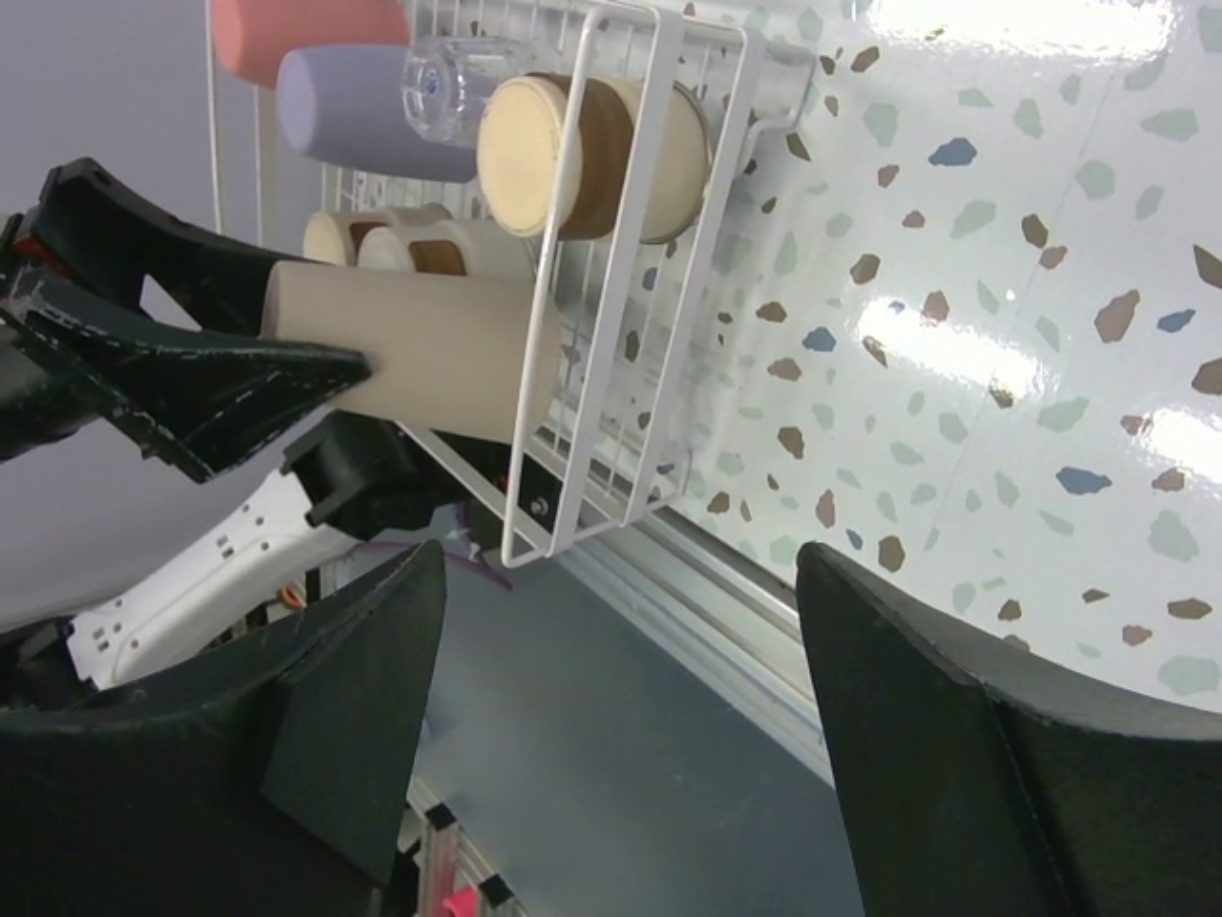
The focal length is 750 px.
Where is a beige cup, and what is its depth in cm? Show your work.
Position in the image: (443, 339)
Opposite edges: (382, 417), (402, 273)
Size in the image = sqrt((402 - 382)^2 + (417 - 273)^2) = 145 px
Actual size: about 6.6 cm
Depth = focal length * actual size / size in the image = 750 * 6.6 / 145 = 34.1 cm
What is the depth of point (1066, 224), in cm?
28.9
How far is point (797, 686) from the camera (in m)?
0.436
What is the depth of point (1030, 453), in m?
0.317
